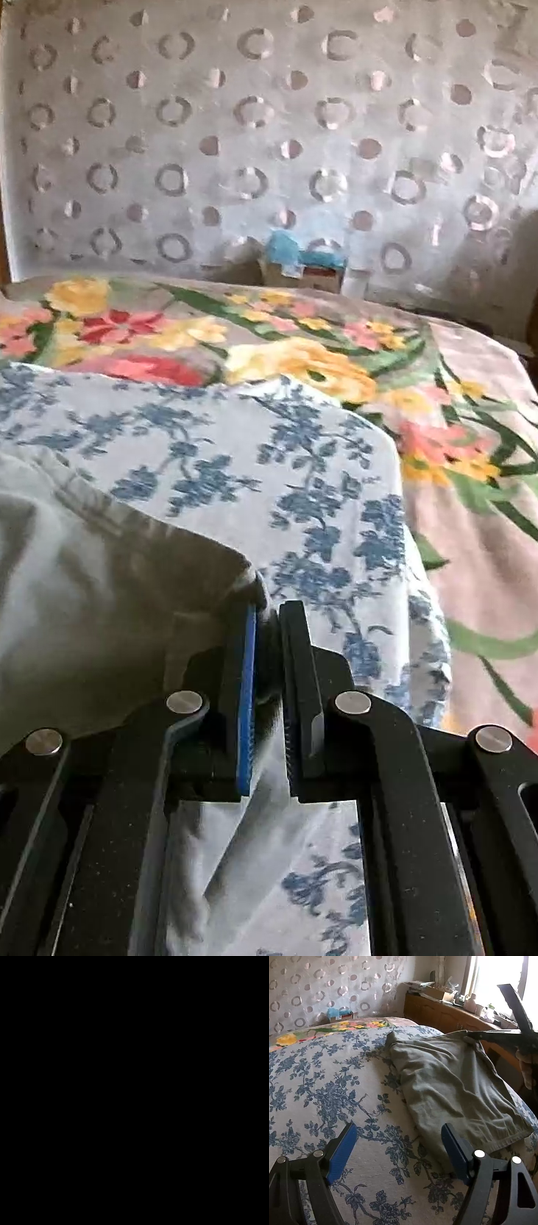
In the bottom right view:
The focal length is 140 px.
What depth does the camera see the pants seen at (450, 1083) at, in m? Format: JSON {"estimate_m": 0.204}
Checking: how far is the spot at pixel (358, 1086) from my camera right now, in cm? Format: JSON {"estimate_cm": 19.8}
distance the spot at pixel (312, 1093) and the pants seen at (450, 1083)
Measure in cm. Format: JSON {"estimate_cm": 20.5}
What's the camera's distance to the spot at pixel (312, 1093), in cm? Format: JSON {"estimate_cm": 17.3}
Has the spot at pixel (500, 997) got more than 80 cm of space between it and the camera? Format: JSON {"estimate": true}
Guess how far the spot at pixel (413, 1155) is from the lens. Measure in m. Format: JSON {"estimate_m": 0.138}
